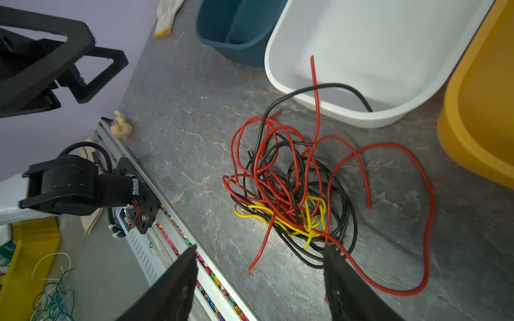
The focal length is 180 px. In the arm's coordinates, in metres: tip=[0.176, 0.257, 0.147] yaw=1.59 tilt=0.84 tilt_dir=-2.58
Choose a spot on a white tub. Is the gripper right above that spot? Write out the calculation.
White tub: pixel (389, 47)
Spot straight below the gripper: (308, 228)
Error right in the image ~ 0.094 m
Error up in the image ~ 0.181 m
Image right, in the arm's axes = (cos(yaw), sin(yaw)) = (cos(1.59), sin(1.59)) = (-0.019, 1.000)
Image up, in the arm's axes = (-sin(yaw), cos(yaw)) = (-1.000, -0.019)
Move = error right * image right + error up * image up = 0.094 * (-0.019, 1.000) + 0.181 * (-1.000, -0.019) = (-0.183, 0.091) m
Goal = tip + move = (0.176, 0.257) + (-0.183, 0.091) = (-0.007, 0.348) m
Length of the move = sqrt((-0.183)**2 + 0.091**2) = 0.204 m
Lined up (within 0.02 m)? 0.204 >= 0.02, so no
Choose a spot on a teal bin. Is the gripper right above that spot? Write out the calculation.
Teal bin: pixel (234, 23)
Spot straight below the gripper: (308, 228)
Error right in the image ~ -0.122 m
Error up in the image ~ 0.319 m
Image right, in the arm's axes = (cos(yaw), sin(yaw)) = (cos(1.59), sin(1.59)) = (-0.019, 1.000)
Image up, in the arm's axes = (-sin(yaw), cos(yaw)) = (-1.000, -0.019)
Move = error right * image right + error up * image up = -0.122 * (-0.019, 1.000) + 0.319 * (-1.000, -0.019) = (-0.317, -0.128) m
Goal = tip + move = (0.176, 0.257) + (-0.317, -0.128) = (-0.141, 0.129) m
Length of the move = sqrt((-0.317)**2 + (-0.128)**2) = 0.342 m
Lined up (within 0.02 m)? 0.342 >= 0.02, so no
